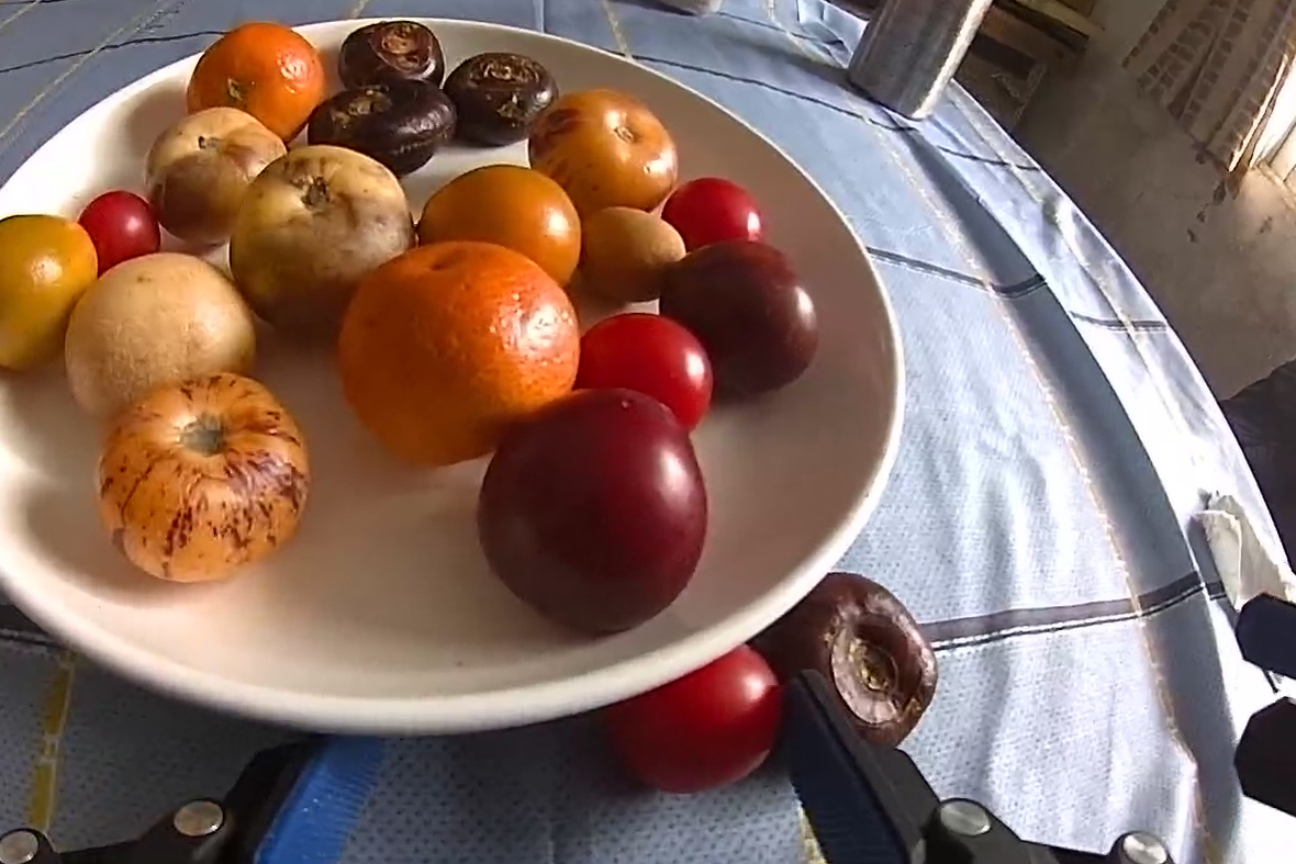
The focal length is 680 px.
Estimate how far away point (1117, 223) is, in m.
1.080
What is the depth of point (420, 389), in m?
0.115
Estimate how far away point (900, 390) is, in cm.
14.7
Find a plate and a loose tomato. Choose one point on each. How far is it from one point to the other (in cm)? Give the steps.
Plate: at (371, 657), depth ≈ 10.9 cm
Loose tomato: at (692, 717), depth ≈ 10.8 cm
Difference in the image plane ≈ 5.5 cm
Depth difference = 10.9 - 10.8 = 0.1 cm
Straight-line distance = sqrt(difference in the image plane^2 + depth difference^2) = sqrt(5.5^2 + 0.1^2) = 5.5 cm
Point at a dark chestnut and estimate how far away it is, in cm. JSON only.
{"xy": [860, 657], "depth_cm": 12.3}
